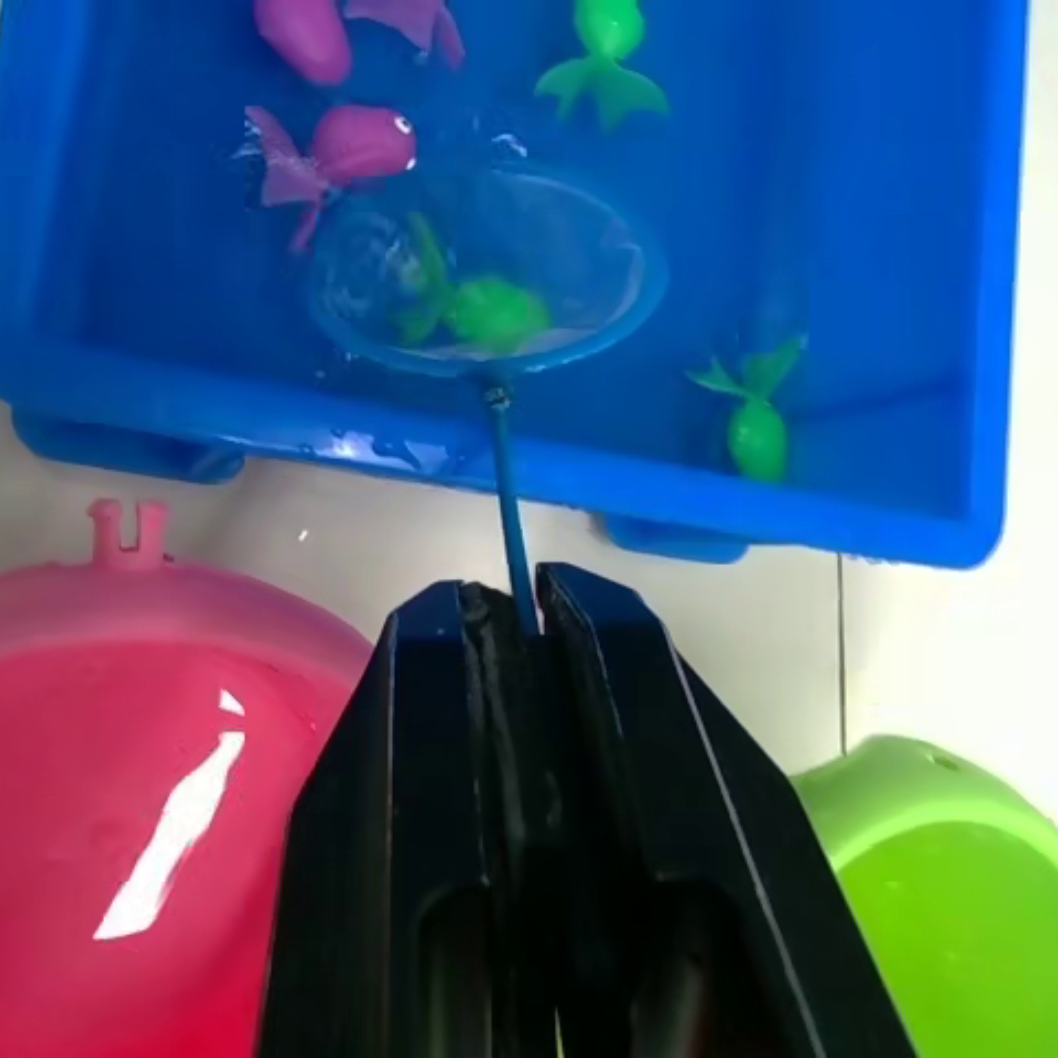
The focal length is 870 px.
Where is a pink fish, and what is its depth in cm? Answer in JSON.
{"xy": [360, 142], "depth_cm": 19.5}
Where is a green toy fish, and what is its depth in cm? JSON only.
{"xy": [635, 93], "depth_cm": 23.1}
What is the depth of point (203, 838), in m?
0.19
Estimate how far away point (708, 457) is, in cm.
24.5
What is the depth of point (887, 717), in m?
0.28
